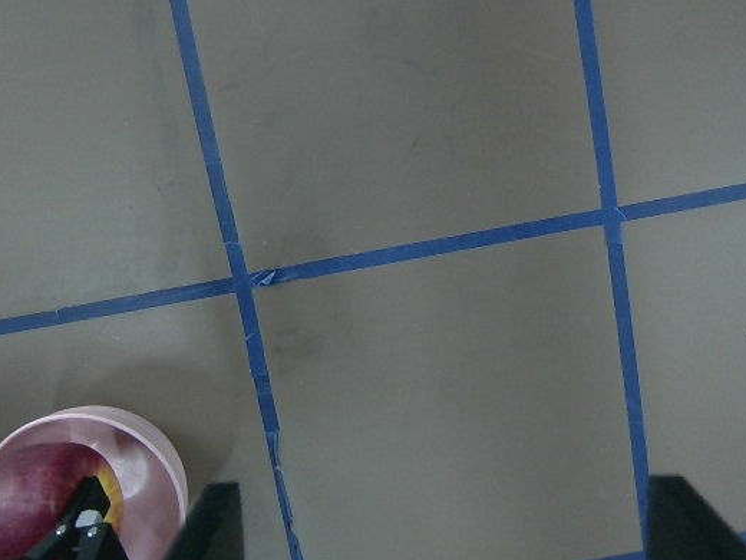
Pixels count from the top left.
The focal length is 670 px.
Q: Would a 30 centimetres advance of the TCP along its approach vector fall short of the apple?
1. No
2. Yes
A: 1.
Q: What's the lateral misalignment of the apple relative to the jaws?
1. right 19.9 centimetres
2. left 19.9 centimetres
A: 2.
